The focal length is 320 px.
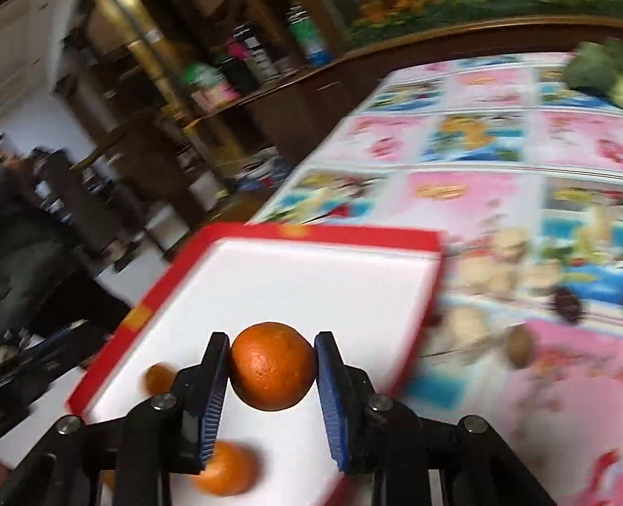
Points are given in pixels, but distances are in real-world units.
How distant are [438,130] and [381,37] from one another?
43.73 inches

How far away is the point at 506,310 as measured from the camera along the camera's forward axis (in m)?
0.175

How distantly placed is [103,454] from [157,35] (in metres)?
2.282

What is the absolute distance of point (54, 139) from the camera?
135.81 inches

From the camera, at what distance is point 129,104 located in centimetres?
297.7

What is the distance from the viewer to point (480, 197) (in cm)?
25.5

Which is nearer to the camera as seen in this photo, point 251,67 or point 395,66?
point 395,66

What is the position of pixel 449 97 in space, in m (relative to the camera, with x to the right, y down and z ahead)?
(0.221, -0.240, 0.428)

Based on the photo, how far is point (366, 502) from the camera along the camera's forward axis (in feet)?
0.418

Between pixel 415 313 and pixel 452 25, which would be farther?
pixel 452 25

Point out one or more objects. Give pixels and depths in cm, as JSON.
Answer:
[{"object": "orange", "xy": [271, 367], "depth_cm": 10.2}, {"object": "tray", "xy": [325, 233], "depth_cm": 27.5}]

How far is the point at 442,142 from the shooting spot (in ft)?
1.135

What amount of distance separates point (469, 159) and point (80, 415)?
1.574 ft

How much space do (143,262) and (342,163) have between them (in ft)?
8.812

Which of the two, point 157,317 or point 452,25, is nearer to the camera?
point 157,317

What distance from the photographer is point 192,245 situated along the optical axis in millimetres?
353

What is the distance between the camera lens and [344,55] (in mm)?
1267

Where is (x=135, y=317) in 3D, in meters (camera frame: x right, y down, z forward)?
(-0.179, 0.066, 0.292)
